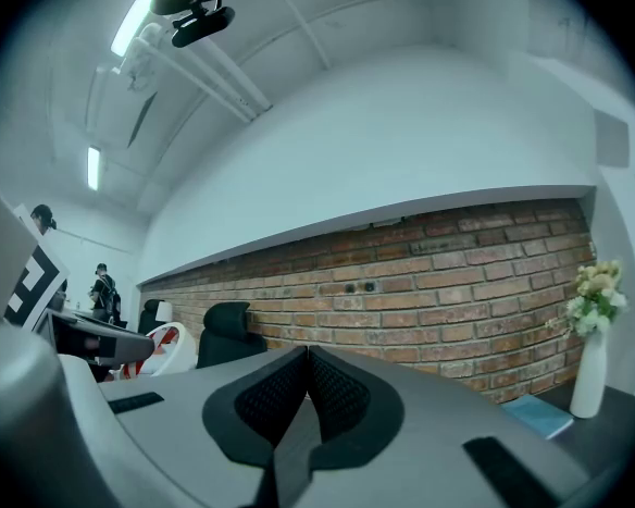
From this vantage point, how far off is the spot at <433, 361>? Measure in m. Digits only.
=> 0.393
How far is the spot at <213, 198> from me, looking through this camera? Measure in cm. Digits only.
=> 105.8
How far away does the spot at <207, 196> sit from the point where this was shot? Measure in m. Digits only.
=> 1.143
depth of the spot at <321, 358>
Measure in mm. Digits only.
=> 86
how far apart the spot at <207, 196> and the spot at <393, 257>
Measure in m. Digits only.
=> 1.383
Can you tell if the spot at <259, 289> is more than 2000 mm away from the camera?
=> No
